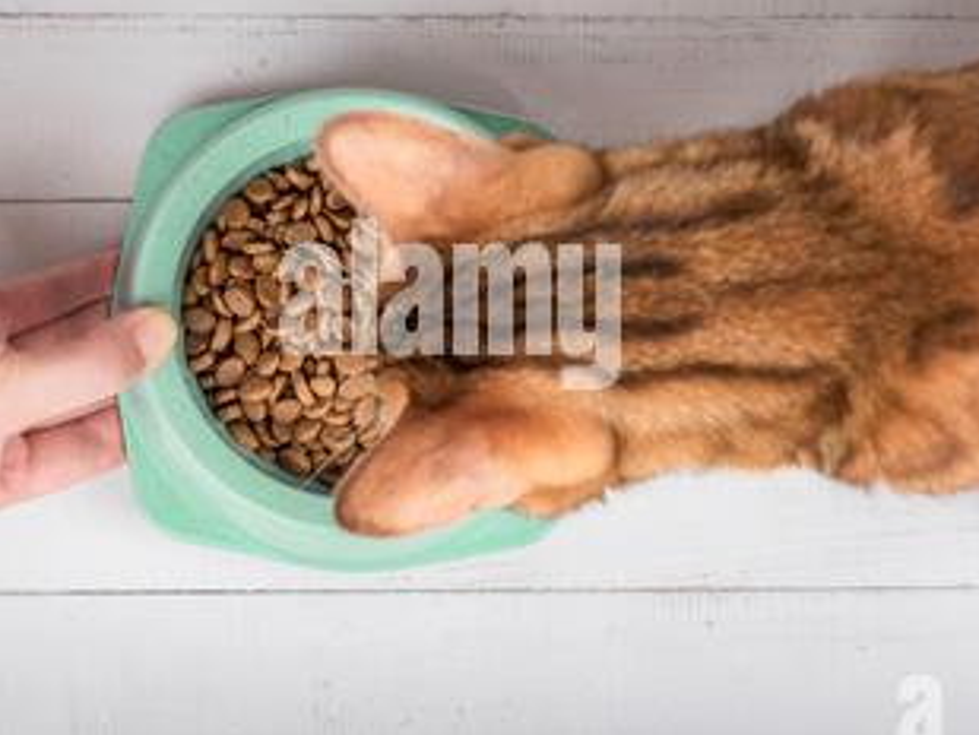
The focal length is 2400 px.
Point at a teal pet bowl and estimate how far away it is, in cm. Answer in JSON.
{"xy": [172, 394], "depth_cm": 85.5}
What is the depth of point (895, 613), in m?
0.94
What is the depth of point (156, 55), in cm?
93.1
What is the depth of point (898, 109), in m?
0.79
